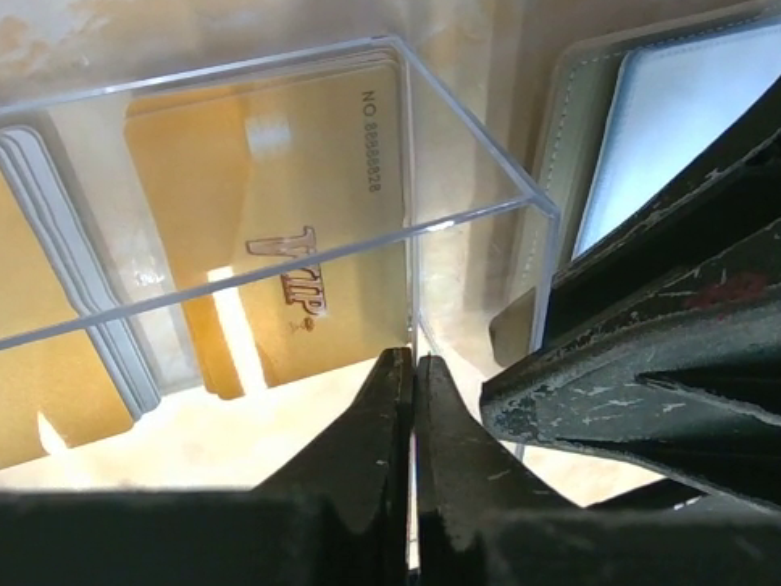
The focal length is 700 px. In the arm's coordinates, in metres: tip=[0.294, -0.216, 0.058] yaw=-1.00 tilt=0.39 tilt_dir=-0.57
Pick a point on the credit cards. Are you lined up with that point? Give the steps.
Credit cards: at (267, 204)
Spot straight below the gripper: (357, 264)
Gap right in the picture ~ -0.021 m
Gap up in the picture ~ 0.027 m
Picture right, in the arm's axes = (cos(yaw), sin(yaw)) = (cos(-1.00), sin(-1.00)) = (0.540, -0.841)
Picture up, in the arm's axes = (-sin(yaw), cos(yaw)) = (0.841, 0.540)
Move = gap right * picture right + gap up * picture up = -0.021 * (0.540, -0.841) + 0.027 * (0.841, 0.540) = (0.011, 0.032) m
Target = tip + move = (0.294, -0.216) + (0.011, 0.032) = (0.305, -0.184) m
Length of the move = sqrt(0.011**2 + 0.032**2) = 0.034 m
Lined up (within 0.02 m)? 0.034 >= 0.02, so no
